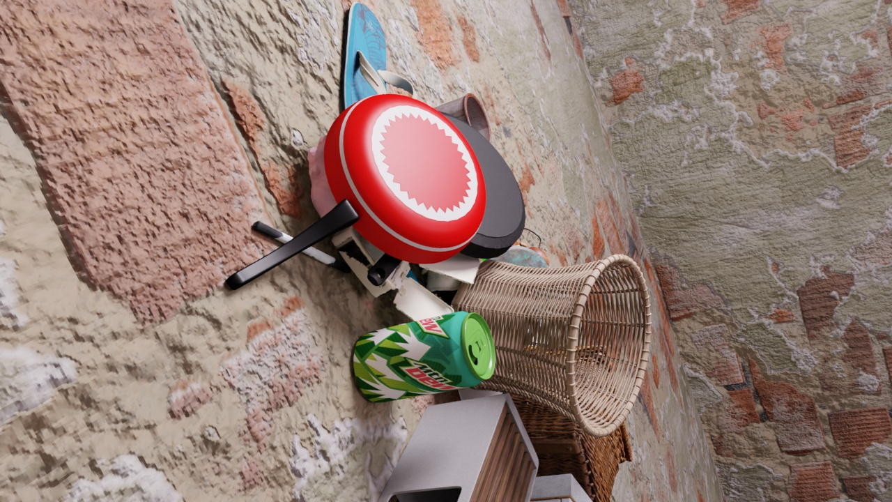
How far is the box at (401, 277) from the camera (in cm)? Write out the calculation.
Edges: (331, 240), (475, 277)
Physical size across the view ≈ 18.5 cm
Size in the image = √((475 - 331)² + (277 - 240)²) = 149 px
Focal length ≈ 640 px
Depth = focal length · physical size / size in the image = 640 · 18.5 / 149 = 79.5 cm
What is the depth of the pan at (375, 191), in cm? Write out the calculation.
Edges: (226, 284), (471, 147)
Physical size across the view ≈ 30.1 cm
Size in the image = √((471 - 226)² + (284 - 147)²) = 281 px
Depth = focal length · physical size / size in the image = 640 · 30.1 / 281 = 68.6 cm
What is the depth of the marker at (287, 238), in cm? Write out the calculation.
Edges: (253, 224), (350, 271)
Physical size across the view ≈ 11.6 cm
Size in the image = √((350 - 253)² + (271 - 224)²) = 108 px
Depth = focal length · physical size / size in the image = 640 · 11.6 / 108 = 68.7 cm
